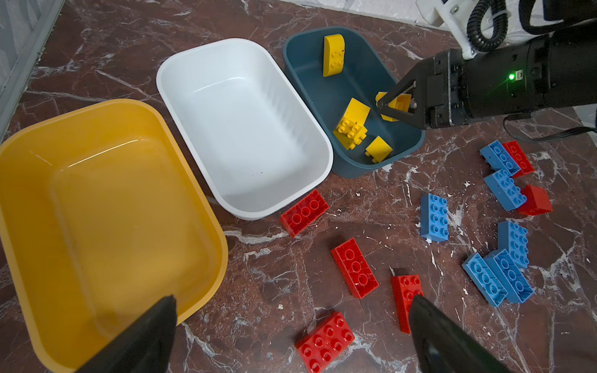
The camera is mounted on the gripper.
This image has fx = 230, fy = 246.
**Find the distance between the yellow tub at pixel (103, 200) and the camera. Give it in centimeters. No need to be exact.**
29

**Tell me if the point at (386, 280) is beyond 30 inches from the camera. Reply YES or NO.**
NO.

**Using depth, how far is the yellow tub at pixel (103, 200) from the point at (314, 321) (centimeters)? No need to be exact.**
30

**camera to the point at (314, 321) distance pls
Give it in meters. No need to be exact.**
0.30

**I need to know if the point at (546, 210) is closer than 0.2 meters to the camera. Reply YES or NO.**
NO.

